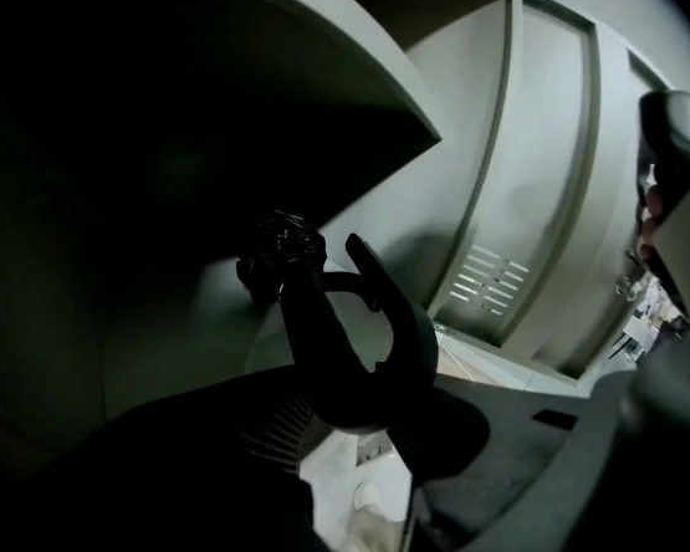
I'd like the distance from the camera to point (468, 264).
178 mm
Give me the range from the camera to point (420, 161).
178 mm
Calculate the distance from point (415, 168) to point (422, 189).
25 mm
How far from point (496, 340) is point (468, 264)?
103 mm
